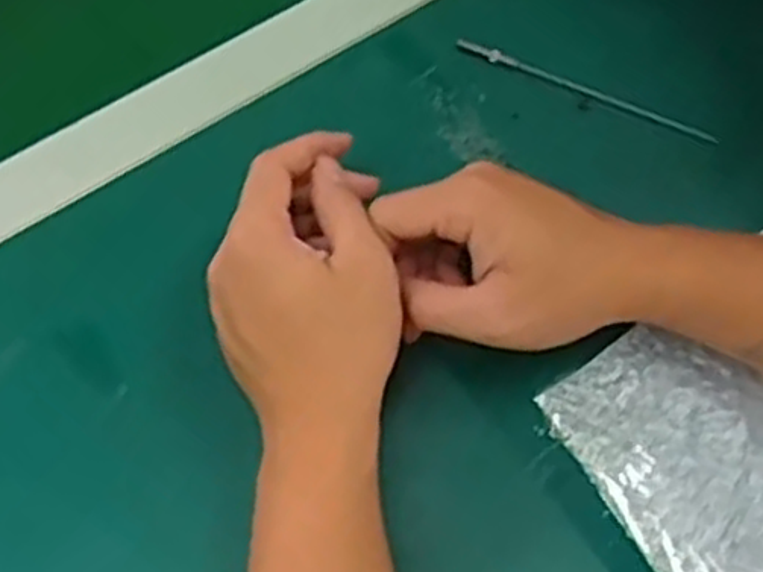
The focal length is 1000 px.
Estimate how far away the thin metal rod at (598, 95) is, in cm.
53.3
